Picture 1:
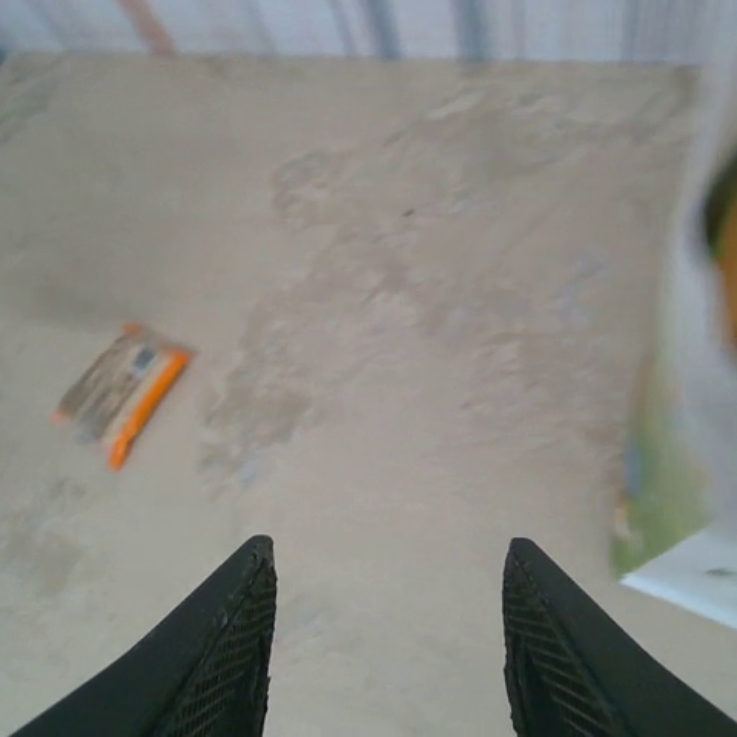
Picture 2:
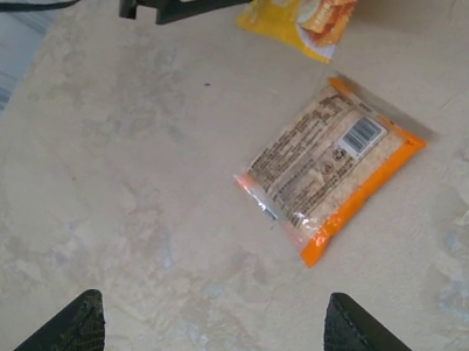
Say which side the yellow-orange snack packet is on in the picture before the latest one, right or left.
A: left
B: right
A

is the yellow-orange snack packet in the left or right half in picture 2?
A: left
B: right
B

